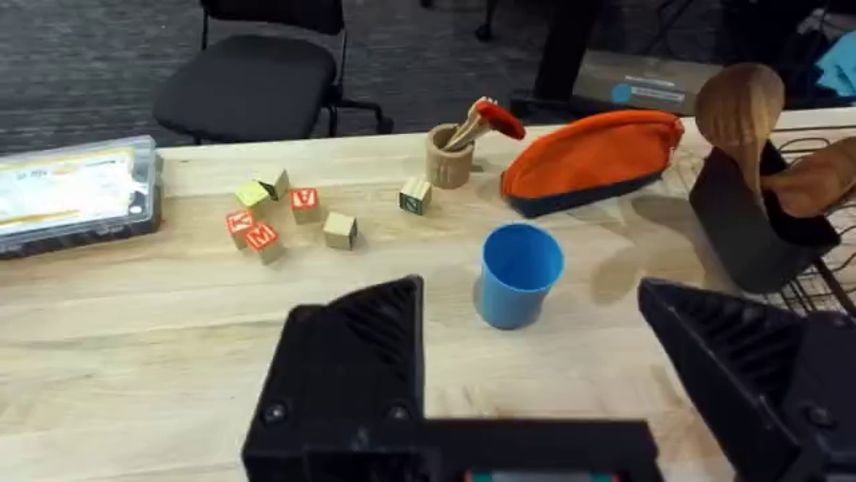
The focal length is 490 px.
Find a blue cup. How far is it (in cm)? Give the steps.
Position in the image: (516, 275)
Endpoints: (511, 328), (528, 223)
Apparent size = sqrt((528 - 511)^2 + (328 - 223)^2) = 106 px
Real size: about 11.0 cm
Depth = focal length * real size / apparent size = 490 * 11.0 / 106 = 50.8 cm
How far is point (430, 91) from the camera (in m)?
2.080
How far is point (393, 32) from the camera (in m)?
2.308
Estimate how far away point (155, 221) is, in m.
0.570
